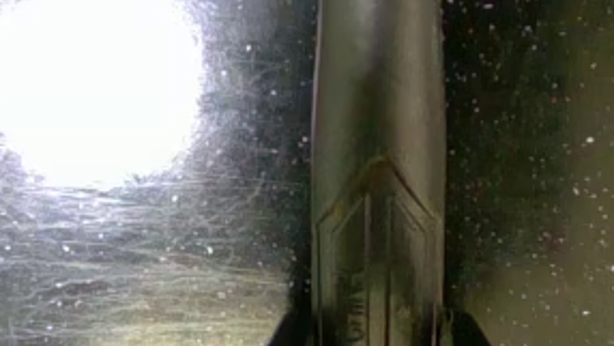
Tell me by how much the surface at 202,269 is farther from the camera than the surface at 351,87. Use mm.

21

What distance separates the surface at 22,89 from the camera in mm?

92

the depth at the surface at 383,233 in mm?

83

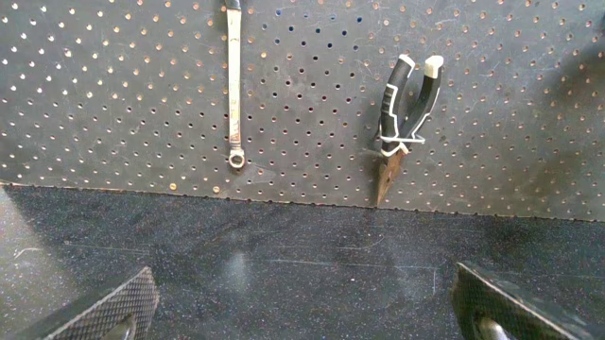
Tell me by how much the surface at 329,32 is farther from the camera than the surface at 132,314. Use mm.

207

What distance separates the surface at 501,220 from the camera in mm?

377

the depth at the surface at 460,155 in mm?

350

